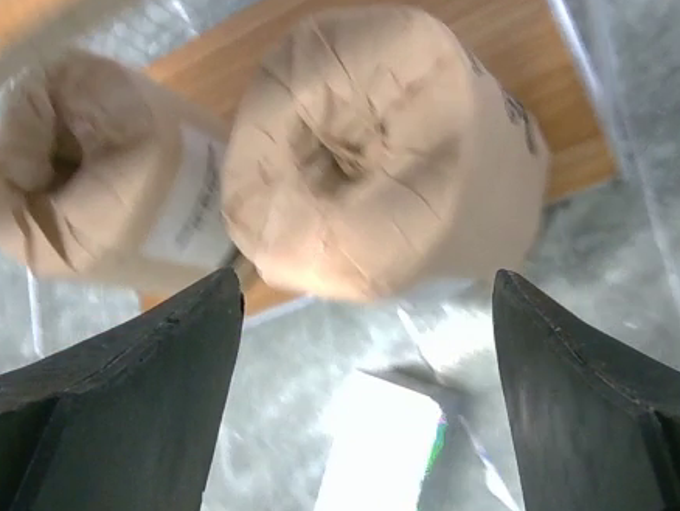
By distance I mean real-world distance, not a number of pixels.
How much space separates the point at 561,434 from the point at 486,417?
22.0 centimetres

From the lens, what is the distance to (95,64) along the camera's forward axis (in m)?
0.27

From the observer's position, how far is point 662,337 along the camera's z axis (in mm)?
266

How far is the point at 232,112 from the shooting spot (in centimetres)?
38.0

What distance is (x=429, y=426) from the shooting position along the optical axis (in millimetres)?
276

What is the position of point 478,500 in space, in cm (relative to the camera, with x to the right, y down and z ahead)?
(6.7, 11.8, 29.8)

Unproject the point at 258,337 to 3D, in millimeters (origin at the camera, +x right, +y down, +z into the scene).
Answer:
(-47, 48, 367)

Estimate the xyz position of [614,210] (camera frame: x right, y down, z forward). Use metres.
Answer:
(0.131, -0.021, 0.281)

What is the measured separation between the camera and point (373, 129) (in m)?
0.20

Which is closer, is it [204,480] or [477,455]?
[204,480]

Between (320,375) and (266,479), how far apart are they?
67 millimetres

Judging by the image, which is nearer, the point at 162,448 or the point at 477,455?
the point at 162,448

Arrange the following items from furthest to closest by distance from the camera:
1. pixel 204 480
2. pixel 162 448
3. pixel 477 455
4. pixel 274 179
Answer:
pixel 477 455, pixel 274 179, pixel 204 480, pixel 162 448

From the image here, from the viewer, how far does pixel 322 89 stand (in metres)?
0.21

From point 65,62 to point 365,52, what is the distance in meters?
0.15

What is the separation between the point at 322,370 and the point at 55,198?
163mm

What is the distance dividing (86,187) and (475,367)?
0.648 feet

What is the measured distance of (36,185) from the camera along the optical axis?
0.28 metres

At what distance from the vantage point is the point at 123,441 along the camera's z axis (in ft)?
0.29

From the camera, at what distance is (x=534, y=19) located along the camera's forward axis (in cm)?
29.6

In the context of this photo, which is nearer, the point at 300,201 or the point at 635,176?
the point at 300,201

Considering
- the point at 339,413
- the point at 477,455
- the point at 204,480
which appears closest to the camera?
the point at 204,480

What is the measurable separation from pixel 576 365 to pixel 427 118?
0.12 metres
